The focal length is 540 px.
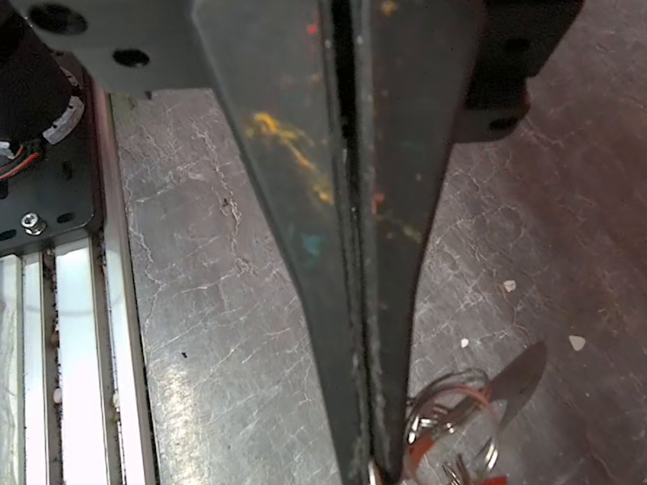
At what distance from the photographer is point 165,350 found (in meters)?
0.33

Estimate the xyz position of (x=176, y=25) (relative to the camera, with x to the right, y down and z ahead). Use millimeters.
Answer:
(-24, -35, 101)

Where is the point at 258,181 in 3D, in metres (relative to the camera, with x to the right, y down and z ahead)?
(-0.009, -0.009, 0.089)

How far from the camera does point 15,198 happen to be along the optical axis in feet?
1.25

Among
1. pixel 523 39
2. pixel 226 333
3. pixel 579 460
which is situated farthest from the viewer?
pixel 226 333

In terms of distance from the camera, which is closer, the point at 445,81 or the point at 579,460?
the point at 445,81

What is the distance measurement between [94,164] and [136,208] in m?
0.04

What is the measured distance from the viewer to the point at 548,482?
0.25 meters

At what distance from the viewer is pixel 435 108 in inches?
3.49

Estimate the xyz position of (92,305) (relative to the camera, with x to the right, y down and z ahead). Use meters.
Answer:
(-0.132, 0.036, 0.347)

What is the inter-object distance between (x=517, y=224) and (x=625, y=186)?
76 mm

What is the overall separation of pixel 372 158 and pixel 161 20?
43 mm

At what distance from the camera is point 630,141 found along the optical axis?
340 mm

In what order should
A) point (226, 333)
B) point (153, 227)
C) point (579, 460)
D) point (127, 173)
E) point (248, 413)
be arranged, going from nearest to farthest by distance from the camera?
point (579, 460) < point (248, 413) < point (226, 333) < point (153, 227) < point (127, 173)

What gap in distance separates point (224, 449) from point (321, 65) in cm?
24.7

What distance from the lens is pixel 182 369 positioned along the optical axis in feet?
1.04

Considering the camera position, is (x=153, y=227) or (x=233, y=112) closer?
(x=233, y=112)

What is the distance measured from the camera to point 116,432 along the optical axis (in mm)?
310

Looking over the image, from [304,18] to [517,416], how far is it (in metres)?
0.24

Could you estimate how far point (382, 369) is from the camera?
9.1 centimetres

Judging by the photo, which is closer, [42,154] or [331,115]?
[331,115]

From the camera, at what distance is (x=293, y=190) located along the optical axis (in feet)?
0.29

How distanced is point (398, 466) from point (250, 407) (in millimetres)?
219
